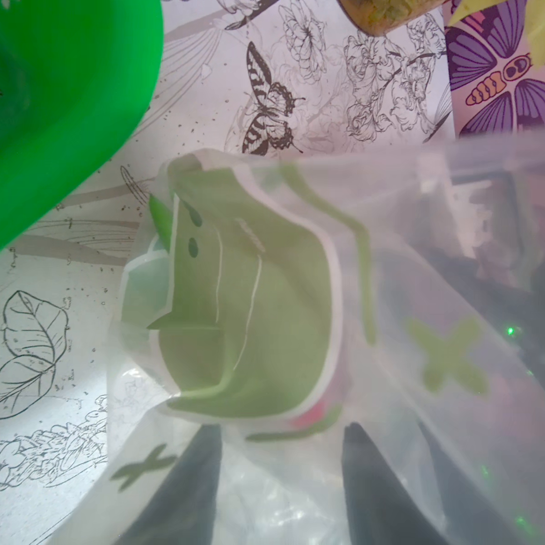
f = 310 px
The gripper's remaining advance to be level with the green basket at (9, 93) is 113 millimeters.
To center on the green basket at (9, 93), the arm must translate left.
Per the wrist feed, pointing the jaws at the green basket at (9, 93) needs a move up.
